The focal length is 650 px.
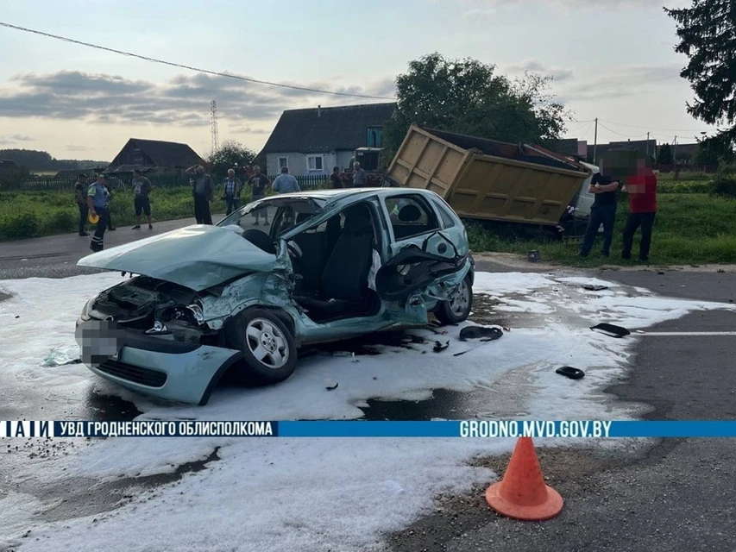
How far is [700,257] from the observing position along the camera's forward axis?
12.4 m

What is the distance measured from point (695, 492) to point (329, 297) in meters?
3.48

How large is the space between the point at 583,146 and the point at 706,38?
13339mm

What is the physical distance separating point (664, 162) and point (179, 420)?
4973 centimetres

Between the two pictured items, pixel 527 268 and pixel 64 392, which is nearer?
pixel 64 392

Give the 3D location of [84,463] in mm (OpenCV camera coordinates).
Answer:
(-1691, 1118, 3909)

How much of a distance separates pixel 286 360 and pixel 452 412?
1.36 meters

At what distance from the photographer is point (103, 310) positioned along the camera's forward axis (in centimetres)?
510

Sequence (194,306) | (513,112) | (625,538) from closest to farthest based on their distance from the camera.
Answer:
(625,538), (194,306), (513,112)

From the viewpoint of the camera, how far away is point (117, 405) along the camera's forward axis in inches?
192

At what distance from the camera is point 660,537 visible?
308 centimetres

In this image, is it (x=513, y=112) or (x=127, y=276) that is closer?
(x=127, y=276)

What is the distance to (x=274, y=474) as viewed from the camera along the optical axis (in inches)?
146

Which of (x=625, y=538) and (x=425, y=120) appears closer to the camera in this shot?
(x=625, y=538)

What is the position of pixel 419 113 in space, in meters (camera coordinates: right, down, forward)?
(1.98, -6.22, 24.99)

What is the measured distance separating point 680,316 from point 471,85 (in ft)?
62.2

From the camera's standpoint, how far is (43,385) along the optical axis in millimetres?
5348

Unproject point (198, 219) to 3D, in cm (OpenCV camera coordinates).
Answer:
(-432, -144, 1665)

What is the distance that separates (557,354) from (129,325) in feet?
12.3

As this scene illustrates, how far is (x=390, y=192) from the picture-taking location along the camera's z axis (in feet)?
21.4

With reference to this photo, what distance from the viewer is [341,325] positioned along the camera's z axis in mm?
5806

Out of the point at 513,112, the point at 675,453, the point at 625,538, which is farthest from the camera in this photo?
the point at 513,112

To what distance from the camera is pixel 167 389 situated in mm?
4567
